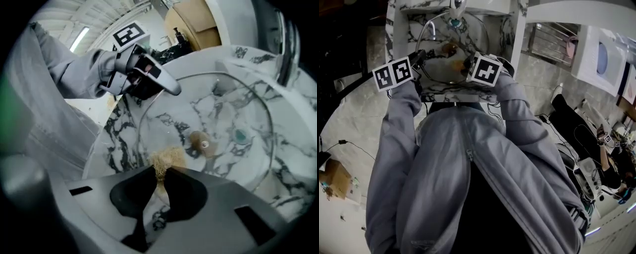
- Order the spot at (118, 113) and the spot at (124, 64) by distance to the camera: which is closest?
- In this photo, of the spot at (118, 113) and the spot at (124, 64), the one closer to the camera is the spot at (124, 64).
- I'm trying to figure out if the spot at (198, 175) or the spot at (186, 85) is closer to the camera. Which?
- In the depth comparison of the spot at (198, 175) and the spot at (186, 85), the closer one is the spot at (198, 175).
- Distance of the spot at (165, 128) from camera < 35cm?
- yes
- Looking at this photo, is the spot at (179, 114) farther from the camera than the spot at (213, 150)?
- yes
